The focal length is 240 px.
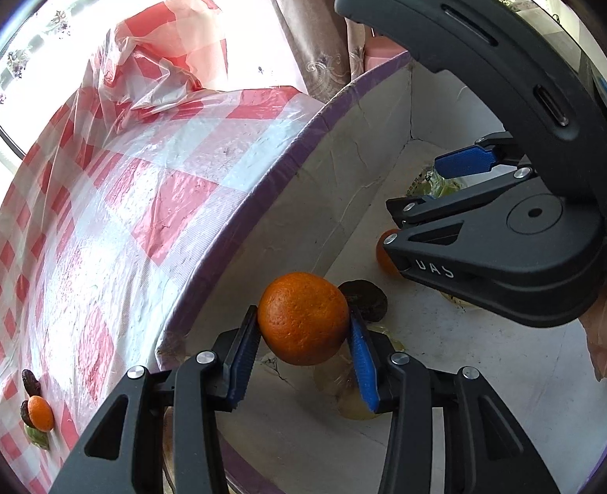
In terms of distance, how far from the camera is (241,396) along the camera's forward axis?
0.229 ft

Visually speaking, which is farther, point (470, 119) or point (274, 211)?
point (470, 119)

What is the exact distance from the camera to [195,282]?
3.74 inches

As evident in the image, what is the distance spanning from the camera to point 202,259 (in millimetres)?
97

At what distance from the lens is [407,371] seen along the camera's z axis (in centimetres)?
6.5

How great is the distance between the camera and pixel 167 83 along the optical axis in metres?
0.186

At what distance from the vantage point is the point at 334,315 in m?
0.098

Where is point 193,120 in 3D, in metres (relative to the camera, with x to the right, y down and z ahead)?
(-0.101, -0.117, 0.185)

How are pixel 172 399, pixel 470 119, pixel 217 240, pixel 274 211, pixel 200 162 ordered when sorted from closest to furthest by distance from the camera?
pixel 172 399, pixel 217 240, pixel 274 211, pixel 200 162, pixel 470 119

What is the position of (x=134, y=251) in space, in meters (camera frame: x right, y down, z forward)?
(-0.106, 0.002, 0.125)

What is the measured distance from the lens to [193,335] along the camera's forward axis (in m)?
0.097

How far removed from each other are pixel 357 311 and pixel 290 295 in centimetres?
3.5

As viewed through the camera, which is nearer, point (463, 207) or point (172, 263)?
point (463, 207)

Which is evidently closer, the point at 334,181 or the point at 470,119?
the point at 334,181

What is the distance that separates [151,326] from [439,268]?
12.6 cm

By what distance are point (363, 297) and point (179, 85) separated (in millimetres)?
274

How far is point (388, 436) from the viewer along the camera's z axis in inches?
4.99

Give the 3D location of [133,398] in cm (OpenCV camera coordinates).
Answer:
(-5.3, 4.6, 4.9)

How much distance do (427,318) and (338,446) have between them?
11.9 cm

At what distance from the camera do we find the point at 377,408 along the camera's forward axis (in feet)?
0.193

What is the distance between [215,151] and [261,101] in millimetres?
54

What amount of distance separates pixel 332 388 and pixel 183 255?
0.113 metres

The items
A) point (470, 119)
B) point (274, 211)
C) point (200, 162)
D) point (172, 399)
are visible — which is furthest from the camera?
point (470, 119)
